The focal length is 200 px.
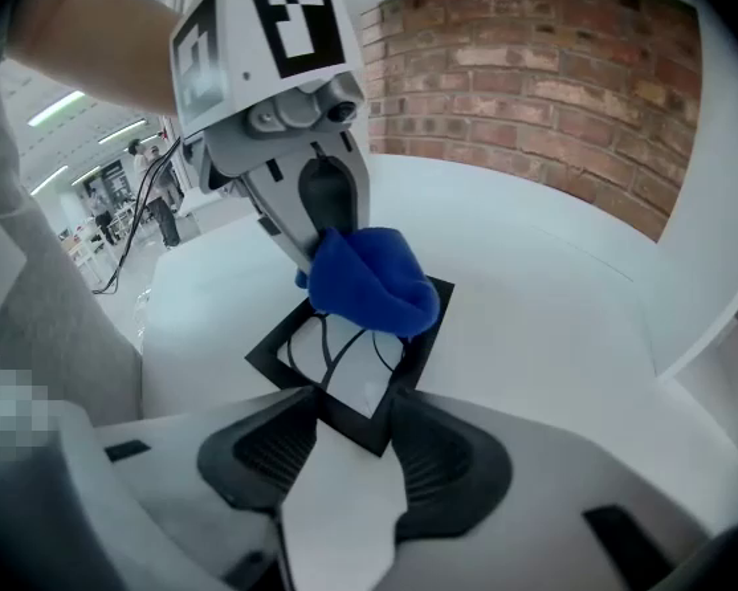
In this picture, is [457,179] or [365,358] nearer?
[365,358]

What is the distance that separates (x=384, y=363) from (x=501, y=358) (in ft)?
0.296

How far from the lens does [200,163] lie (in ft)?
0.261

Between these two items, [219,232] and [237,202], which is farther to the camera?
[237,202]

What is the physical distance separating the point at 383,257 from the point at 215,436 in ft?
0.421

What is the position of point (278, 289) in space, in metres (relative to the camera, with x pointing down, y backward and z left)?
(-0.006, -0.195, 0.093)

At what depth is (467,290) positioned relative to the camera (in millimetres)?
190

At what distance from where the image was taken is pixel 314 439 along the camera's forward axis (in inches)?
3.73

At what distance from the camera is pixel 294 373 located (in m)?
0.128

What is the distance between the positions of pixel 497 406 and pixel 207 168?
23.2 centimetres

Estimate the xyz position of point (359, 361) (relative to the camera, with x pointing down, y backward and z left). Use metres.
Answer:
(0.046, -0.135, 0.006)

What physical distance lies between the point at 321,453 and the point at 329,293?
9.2 cm

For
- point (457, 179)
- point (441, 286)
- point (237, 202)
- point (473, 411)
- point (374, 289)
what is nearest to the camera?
point (473, 411)

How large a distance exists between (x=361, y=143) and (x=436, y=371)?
592 millimetres

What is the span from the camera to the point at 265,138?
8.1 centimetres

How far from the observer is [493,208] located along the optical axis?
353mm

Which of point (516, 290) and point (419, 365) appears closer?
point (419, 365)

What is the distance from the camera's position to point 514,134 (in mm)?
295

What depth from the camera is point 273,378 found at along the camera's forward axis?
0.125 meters

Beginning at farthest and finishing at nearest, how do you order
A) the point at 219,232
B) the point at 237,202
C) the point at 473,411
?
the point at 237,202, the point at 219,232, the point at 473,411

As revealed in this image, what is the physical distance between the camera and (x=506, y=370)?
12.8cm

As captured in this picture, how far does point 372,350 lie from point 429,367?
0.042 m

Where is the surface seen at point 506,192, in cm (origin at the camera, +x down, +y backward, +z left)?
(-19.5, -32.0, -26.8)
